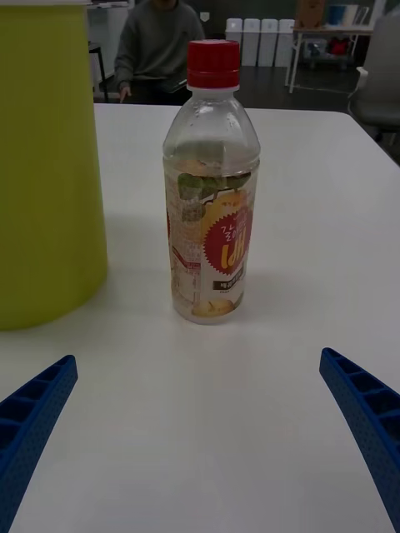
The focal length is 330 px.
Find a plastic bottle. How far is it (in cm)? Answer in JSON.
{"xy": [212, 158], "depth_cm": 20.0}
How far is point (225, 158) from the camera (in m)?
0.200
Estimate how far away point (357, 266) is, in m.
0.349
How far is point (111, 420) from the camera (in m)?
0.222
